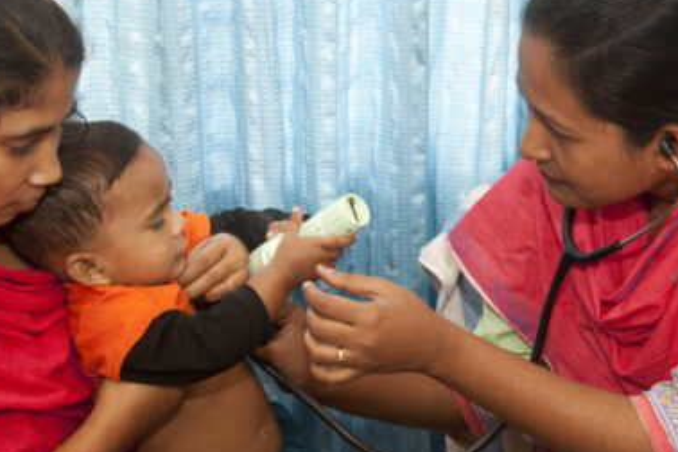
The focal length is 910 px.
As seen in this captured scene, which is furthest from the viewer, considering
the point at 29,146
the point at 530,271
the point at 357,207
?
the point at 530,271

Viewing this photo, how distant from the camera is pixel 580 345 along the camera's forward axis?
154 centimetres

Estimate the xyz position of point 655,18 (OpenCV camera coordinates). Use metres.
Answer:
(0.43, -0.28, 1.23)

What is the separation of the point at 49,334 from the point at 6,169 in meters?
0.28

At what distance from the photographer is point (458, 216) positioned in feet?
5.64

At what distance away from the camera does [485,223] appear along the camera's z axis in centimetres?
161

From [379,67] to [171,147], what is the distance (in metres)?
0.46

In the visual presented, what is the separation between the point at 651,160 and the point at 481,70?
65cm

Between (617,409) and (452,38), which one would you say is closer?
(617,409)

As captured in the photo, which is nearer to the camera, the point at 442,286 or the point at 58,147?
the point at 58,147

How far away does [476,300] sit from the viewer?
5.62 ft

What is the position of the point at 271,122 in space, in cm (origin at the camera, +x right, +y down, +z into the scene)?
(-13, -20, 177)

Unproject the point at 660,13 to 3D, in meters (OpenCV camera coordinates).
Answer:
(0.43, -0.29, 1.23)

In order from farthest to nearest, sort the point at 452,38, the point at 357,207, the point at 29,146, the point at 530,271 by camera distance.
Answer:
the point at 452,38 → the point at 530,271 → the point at 357,207 → the point at 29,146

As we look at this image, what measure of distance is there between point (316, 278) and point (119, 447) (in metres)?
0.37

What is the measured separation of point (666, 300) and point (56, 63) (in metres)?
0.92

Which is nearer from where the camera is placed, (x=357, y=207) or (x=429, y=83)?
(x=357, y=207)

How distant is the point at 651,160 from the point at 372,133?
0.68 meters

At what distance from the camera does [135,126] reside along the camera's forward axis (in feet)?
5.50

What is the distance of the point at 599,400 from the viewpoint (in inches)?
49.7

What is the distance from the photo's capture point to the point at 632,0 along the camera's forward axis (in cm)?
123

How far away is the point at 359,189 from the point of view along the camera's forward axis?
192 cm

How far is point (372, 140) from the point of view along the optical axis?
1.89 m
